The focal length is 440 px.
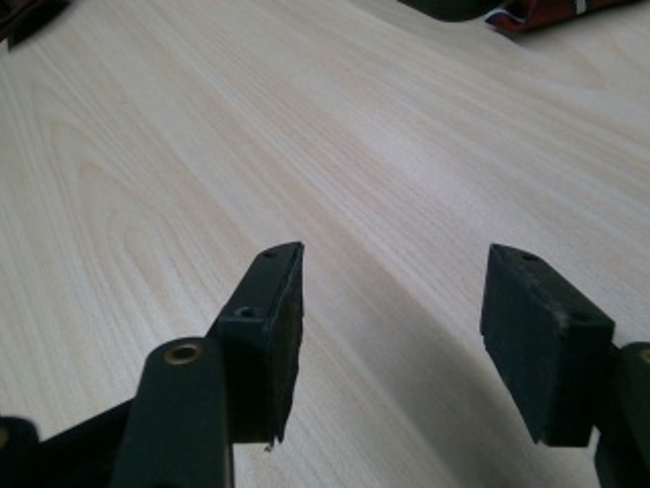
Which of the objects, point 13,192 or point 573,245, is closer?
point 573,245

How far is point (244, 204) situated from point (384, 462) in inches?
4.14

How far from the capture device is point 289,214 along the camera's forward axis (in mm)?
168

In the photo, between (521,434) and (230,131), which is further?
(230,131)

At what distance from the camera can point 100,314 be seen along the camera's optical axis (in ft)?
0.566

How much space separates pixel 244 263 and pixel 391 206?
0.057 metres

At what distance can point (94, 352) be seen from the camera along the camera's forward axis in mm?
166

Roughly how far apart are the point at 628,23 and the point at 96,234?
23.0 centimetres

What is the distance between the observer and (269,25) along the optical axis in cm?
22.1

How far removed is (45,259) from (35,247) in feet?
0.034

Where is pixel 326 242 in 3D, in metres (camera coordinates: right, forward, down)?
(0.001, 0.158, 0.000)

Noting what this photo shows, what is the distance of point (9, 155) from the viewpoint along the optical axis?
233 mm

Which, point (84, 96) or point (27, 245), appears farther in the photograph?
point (84, 96)

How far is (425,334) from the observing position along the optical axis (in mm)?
134

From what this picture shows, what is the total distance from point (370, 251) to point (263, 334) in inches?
3.36

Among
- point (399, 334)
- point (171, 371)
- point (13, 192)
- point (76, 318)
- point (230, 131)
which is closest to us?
point (171, 371)

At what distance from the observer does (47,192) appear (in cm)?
21.2

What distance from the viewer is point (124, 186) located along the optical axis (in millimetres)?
199

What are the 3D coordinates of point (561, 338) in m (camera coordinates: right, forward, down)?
(0.036, 0.064, 0.014)

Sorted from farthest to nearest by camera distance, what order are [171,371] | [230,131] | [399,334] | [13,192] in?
1. [13,192]
2. [230,131]
3. [399,334]
4. [171,371]

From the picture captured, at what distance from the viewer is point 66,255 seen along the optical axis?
0.191 meters

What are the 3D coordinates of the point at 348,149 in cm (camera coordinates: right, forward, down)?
(0.9, 17.3, -3.7)

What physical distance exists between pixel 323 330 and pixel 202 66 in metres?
0.152
